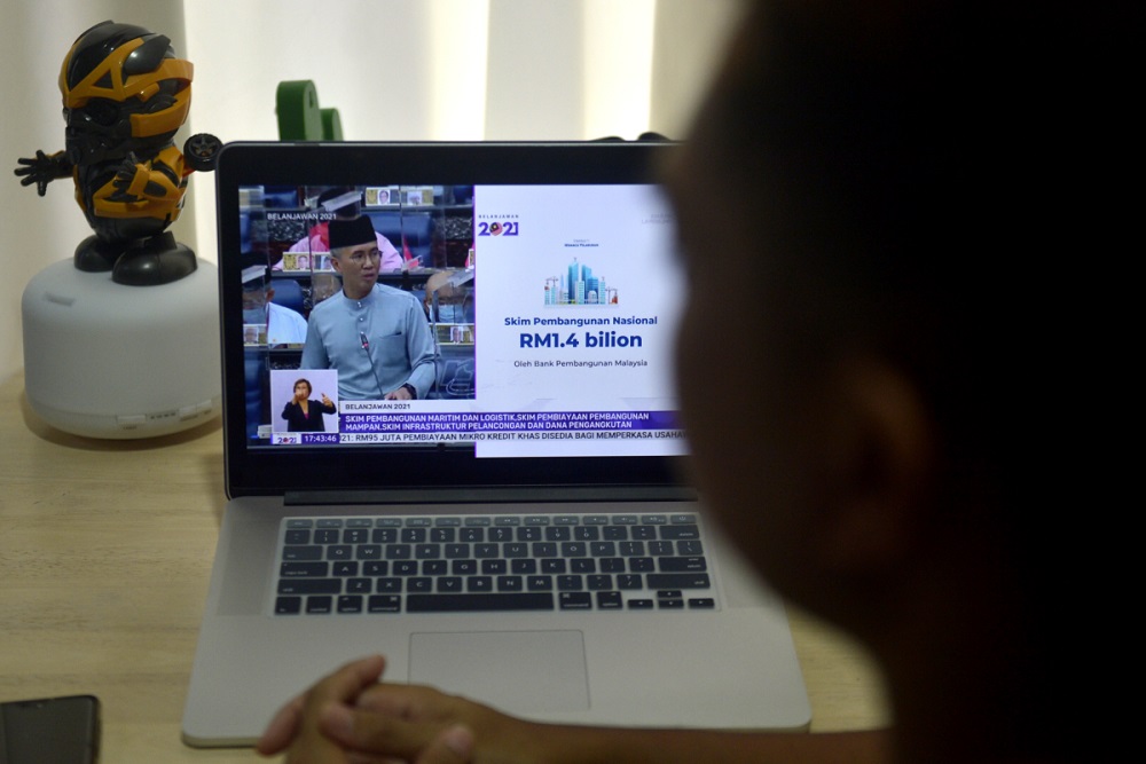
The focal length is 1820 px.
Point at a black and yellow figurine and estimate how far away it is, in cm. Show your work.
Position in the image: (126, 151)
Opposite edges: (115, 23), (135, 284)
Size in pixels = √((135 − 115)² + (284 − 23)²) = 262 px
Actual size ≈ 19.4 cm
Depth = focal length × actual size / size in pixels = 1820 × 19.4 / 262 = 134.8 cm
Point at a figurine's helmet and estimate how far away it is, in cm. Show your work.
Position in the image: (122, 92)
Opposite edges: (81, 163), (155, 34)
Size in pixels = √((155 − 81)² + (163 − 34)²) = 149 px
Actual size ≈ 10.8 cm
Depth = focal length × actual size / size in pixels = 1820 × 10.8 / 149 = 131.9 cm
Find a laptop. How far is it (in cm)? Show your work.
Position in the image: (466, 449)
Opposite edges: (311, 147), (613, 724)
Size in pixels = √((613 − 311)² + (724 − 147)²) = 651 px
Actual size ≈ 43.1 cm
Depth = focal length × actual size / size in pixels = 1820 × 43.1 / 651 = 120.5 cm
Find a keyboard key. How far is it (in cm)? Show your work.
Position in the image: (478, 603)
Opposite edges: (406, 604), (552, 600)
Size in pixels = √((552 − 406)² + (604 − 600)²) = 146 px
Actual size ≈ 9.2 cm
Depth = focal length × actual size / size in pixels = 1820 × 9.2 / 146 = 114.7 cm
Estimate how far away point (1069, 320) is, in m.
0.74
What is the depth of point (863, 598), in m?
0.81
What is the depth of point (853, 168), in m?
0.76
